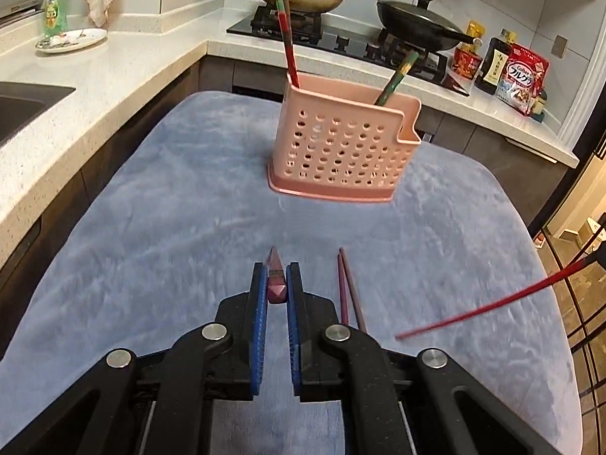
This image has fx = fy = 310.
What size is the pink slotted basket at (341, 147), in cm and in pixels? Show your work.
Real span ~ 15.8 cm
Opposite edges: (335, 199), (358, 83)
Apparent span = sqrt((358 - 335)**2 + (199 - 83)**2) = 118 px
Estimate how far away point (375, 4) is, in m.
1.087
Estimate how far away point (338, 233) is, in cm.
37.4
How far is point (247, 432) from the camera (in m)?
0.189
